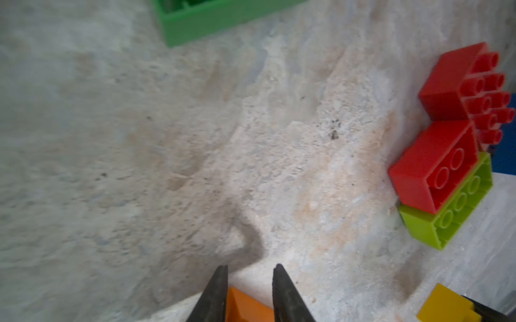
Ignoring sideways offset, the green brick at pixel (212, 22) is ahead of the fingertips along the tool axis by 0.6 inches.
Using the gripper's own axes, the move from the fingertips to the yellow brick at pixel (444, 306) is 6.6 inches to the right, 3.2 inches down and 1.0 inches forward.
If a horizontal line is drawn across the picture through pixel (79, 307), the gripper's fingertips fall above it.
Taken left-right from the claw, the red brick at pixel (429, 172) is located 4.0 inches to the right.
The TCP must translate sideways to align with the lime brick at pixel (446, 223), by 5.3 inches to the right.
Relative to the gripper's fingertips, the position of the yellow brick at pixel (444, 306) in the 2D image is lower.
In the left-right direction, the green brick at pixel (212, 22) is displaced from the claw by 0.5 inches to the left.
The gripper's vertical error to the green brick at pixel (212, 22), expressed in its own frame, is 4.0 inches up.
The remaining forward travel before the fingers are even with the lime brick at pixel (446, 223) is 1.3 inches.
